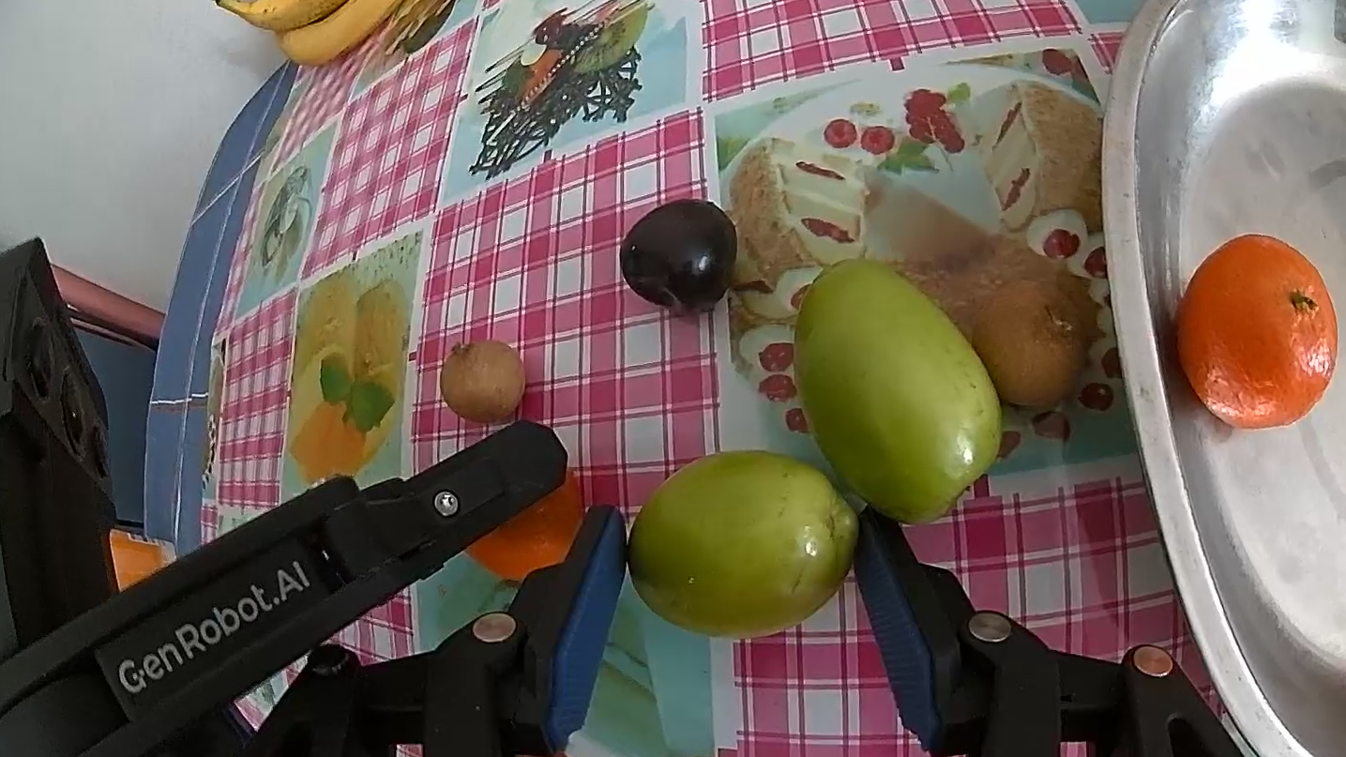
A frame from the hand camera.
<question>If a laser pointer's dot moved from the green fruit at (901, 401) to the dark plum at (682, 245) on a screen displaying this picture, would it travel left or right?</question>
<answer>left</answer>
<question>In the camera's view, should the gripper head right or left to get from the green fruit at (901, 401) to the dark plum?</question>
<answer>left</answer>
